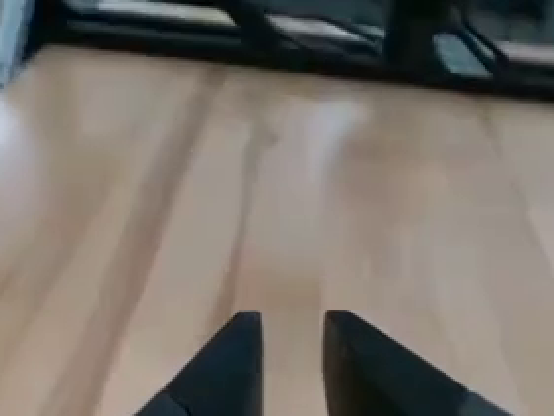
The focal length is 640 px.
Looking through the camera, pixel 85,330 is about 12 in away.
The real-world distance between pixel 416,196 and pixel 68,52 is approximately 15 in.
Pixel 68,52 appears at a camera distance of 24 in.
